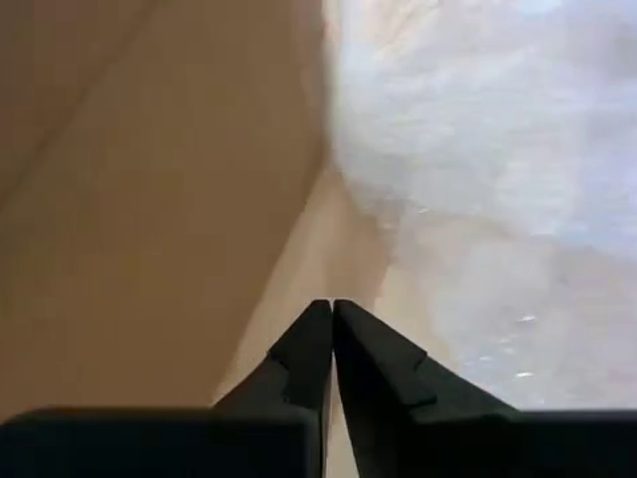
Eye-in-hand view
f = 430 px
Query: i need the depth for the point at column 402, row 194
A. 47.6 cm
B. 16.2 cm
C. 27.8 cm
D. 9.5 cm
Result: C
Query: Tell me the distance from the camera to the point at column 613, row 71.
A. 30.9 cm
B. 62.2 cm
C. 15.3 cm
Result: A
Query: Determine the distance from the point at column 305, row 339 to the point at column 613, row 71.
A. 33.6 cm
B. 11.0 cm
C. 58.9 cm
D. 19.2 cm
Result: A
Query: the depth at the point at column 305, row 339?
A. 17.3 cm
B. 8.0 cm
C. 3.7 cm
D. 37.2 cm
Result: B
